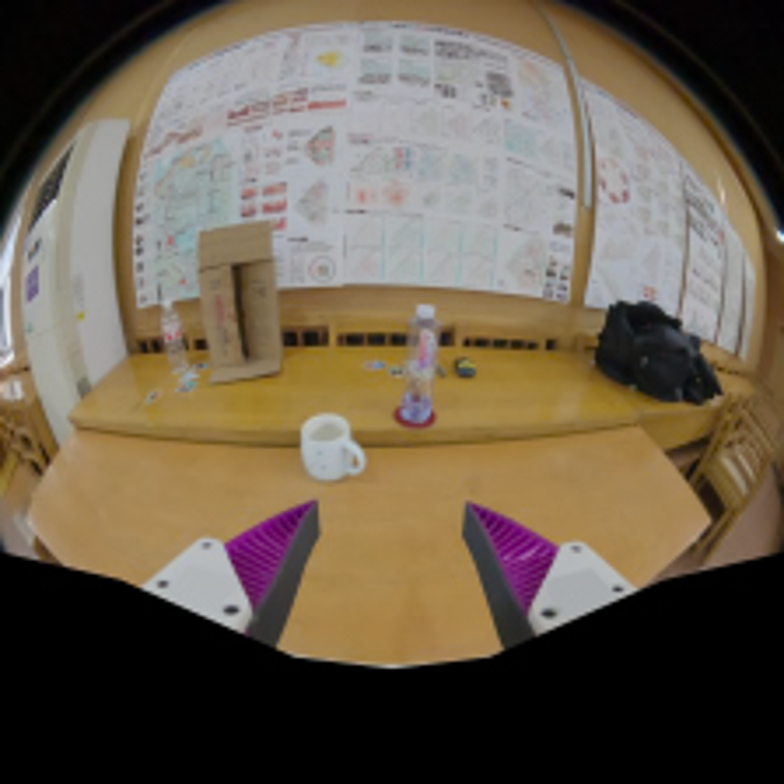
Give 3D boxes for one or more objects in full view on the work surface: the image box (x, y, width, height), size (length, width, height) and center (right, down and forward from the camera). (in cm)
1. white mug: [301, 413, 67, 67], [11.3, 8.0, 9.6], [-10.4, 10.8, 54.1] cm

